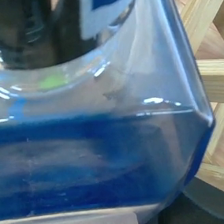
What's the distance to the blue wine bottle at x=39, y=116 from the camera position?
Answer: 6.0 centimetres
camera to the spot at x=92, y=144 distance pls
Answer: 6.4 centimetres
From where this photo was taken, how far away is the spot at x=52, y=204?
Answer: 7.1 centimetres
Please report the distance between the lens and the spot at x=34, y=24.
Answer: 4.9 centimetres
Which of the spot at x=69, y=128 and the spot at x=214, y=44 is the camera farther from?
Answer: The spot at x=214, y=44
What is the depth value of the spot at x=24, y=210?
Answer: 7.1 centimetres
